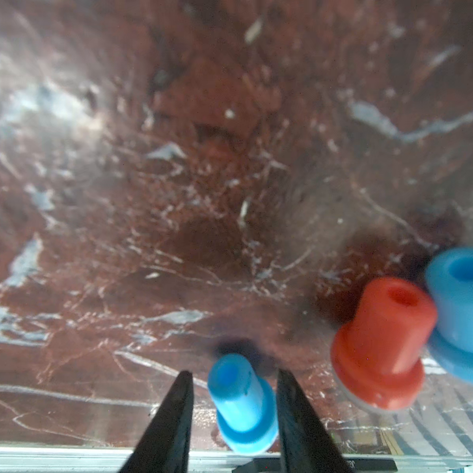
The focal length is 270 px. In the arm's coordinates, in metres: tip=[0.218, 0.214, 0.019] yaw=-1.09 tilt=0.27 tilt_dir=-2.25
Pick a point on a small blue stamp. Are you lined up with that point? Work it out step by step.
Small blue stamp: at (241, 403)
Spot straight below the gripper: (235, 384)
Offset right in the image ≈ 0.002 m
Offset up in the image ≈ -0.003 m
Image right, in the arm's axes = (cos(yaw), sin(yaw)) = (cos(-1.09), sin(-1.09)) = (0.462, -0.887)
Image up, in the arm's axes = (-sin(yaw), cos(yaw)) = (0.887, 0.462)
Move = offset right × image right + offset up × image up = 0.002 × (0.462, -0.887) + (-0.003) × (0.887, 0.462) = (-0.002, -0.003) m
New position = tip + move = (0.218, 0.214) + (-0.002, -0.003) = (0.216, 0.211) m
Distance to move = √((-0.002)² + (-0.003)²) = 0.004 m
Lined up (within 0.02 m)? 0.004 < 0.02, so yes
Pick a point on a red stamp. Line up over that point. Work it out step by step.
Red stamp: at (382, 344)
Spot straight below the gripper: (235, 384)
Offset right in the image ≈ 0.040 m
Offset up in the image ≈ 0.031 m
Image right, in the arm's axes = (cos(yaw), sin(yaw)) = (cos(-1.09), sin(-1.09)) = (0.462, -0.887)
Image up, in the arm's axes = (-sin(yaw), cos(yaw)) = (0.887, 0.462)
Move = offset right × image right + offset up × image up = 0.040 × (0.462, -0.887) + 0.031 × (0.887, 0.462) = (0.046, -0.021) m
New position = tip + move = (0.218, 0.214) + (0.046, -0.021) = (0.264, 0.193) m
Distance to move = √(0.046² + (-0.021)²) = 0.051 m
Already lined up (within 0.02 m)? 0.051 ≥ 0.02, so no
